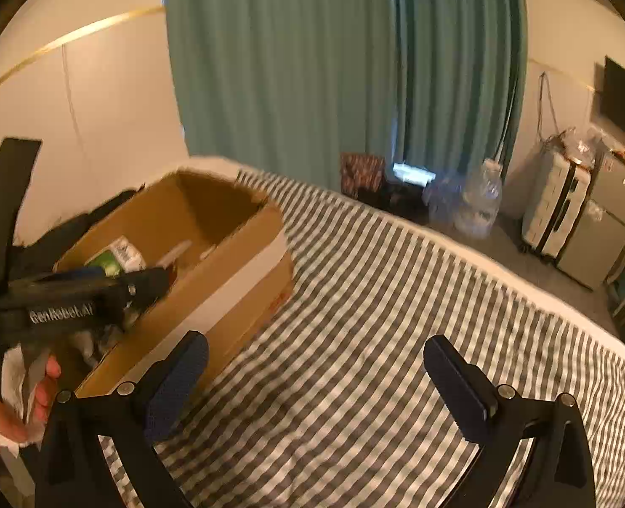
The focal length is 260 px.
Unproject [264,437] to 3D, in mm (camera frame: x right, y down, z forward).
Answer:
(-45, 169, 193)

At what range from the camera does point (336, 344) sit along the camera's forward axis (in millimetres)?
266

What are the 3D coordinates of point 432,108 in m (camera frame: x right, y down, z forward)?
(0.848, -1.044, 1.490)

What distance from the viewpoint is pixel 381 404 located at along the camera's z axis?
21.2cm

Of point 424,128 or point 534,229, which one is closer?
point 534,229

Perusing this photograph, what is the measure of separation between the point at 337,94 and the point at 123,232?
1.23 metres

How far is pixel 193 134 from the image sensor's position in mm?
749

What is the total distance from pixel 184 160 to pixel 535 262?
5.820 feet

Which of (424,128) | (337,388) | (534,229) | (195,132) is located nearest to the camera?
(337,388)

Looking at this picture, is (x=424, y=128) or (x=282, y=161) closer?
(x=282, y=161)

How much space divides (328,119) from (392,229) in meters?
1.02

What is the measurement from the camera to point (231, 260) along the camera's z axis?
7.87 inches

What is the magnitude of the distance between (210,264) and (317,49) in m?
1.18

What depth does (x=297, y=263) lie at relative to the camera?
1.177ft

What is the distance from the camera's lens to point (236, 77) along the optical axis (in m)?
0.73

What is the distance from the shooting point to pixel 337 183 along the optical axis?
1438mm

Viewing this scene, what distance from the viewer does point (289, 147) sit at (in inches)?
41.54

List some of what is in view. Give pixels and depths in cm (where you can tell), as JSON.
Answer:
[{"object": "suitcase", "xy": [557, 204]}, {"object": "box", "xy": [250, 272], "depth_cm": 22.7}]
